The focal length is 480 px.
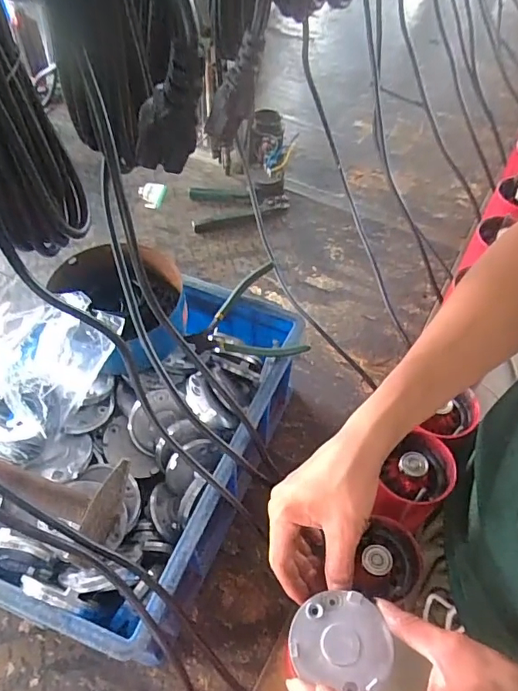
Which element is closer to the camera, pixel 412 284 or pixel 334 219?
pixel 412 284

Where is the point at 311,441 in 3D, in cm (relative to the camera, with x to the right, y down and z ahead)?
(7.2, 13.6, 63.9)

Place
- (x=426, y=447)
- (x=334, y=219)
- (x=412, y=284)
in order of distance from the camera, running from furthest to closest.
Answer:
(x=334, y=219) → (x=412, y=284) → (x=426, y=447)

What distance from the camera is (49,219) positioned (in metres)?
0.335

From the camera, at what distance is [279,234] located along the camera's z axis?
90.9cm

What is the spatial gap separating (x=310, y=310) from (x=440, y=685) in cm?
58.9

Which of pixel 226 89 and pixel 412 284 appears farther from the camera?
pixel 412 284

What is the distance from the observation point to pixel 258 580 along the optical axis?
515mm

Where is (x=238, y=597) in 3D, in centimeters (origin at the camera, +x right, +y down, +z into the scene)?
(-2.3, 28.7, 50.5)

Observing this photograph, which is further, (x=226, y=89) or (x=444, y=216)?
(x=444, y=216)

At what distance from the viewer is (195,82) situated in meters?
0.197

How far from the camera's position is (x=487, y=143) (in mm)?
1207

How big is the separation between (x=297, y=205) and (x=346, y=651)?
81.2 centimetres

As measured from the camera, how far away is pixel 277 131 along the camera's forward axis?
104.6 centimetres

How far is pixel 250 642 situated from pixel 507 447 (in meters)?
0.333

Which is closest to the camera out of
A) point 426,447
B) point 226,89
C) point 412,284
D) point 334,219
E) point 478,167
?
point 226,89

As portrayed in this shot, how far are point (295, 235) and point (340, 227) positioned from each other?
0.296ft

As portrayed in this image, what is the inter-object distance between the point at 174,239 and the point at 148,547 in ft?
1.891

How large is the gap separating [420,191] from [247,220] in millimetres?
356

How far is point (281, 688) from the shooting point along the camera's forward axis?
442mm

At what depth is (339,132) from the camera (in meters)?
1.185

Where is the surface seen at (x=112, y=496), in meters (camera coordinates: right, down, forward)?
(-0.132, 0.139, 0.415)

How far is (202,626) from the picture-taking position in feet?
1.593
